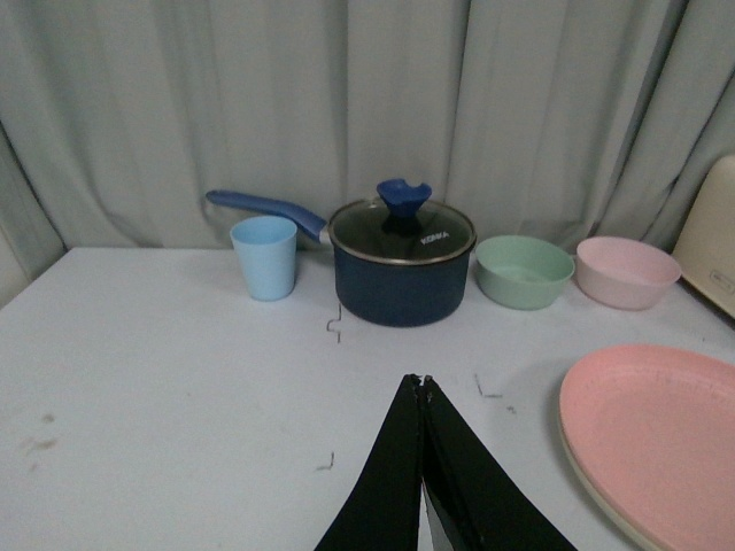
What's the distance from my viewpoint to the pink plate seen at (660, 431)? (Unit: cm)
Close to 38.9 centimetres.

How far back from the lens is the point at (510, 100)? (Unit: cm)
Close to 51.6 centimetres.

Say which is more distant from the camera: the point at (492, 257) or the point at (40, 328).
The point at (492, 257) is deeper.

Guess how far the point at (439, 439) is from the lens. (Unit: cm)
Looks like 7.8 centimetres.

Depth reading at the point at (358, 48)? (Unit: cm)
Around 48.4 centimetres.

Can you measure the pink plate seen at (660, 431) to the point at (494, 149)? (Unit: cm)
~34.5 centimetres

What's the distance to the point at (494, 149) from the camera position? (Unit: cm)
I'd estimate 55.3 centimetres.

